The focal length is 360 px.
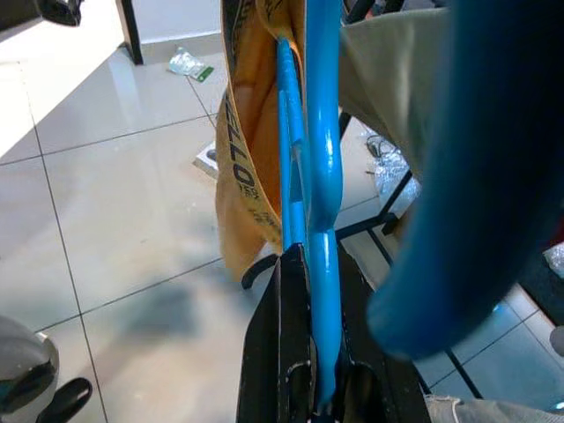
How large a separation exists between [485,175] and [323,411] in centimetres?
5.2

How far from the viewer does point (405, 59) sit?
334mm

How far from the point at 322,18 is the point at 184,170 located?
1.106 meters

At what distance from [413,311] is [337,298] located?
0.047ft

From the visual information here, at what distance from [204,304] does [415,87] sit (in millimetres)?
747

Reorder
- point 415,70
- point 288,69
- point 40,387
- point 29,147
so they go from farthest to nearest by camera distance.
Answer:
point 29,147
point 40,387
point 415,70
point 288,69

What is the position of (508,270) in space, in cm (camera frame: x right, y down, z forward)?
(3.7, 1.1, 5.7)

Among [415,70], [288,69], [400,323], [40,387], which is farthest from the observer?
[40,387]

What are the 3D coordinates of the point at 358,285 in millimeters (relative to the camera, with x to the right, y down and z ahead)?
(17, 18, 77)

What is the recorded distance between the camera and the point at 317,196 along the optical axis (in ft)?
0.216

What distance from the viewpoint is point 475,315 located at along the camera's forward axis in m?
0.060

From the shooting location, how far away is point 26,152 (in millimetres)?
1098

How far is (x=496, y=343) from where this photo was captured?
0.910 meters

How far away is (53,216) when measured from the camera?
0.988 metres

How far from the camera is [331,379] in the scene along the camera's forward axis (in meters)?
0.067

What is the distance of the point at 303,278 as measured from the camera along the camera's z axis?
7.8 centimetres

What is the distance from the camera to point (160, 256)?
958 mm

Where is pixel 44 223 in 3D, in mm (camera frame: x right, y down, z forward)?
(-644, 56, 973)

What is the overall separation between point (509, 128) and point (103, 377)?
3.097 ft

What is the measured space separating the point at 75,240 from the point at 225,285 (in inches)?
16.68

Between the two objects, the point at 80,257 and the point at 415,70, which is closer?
the point at 415,70

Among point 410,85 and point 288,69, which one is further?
point 410,85

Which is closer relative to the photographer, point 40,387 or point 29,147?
point 40,387
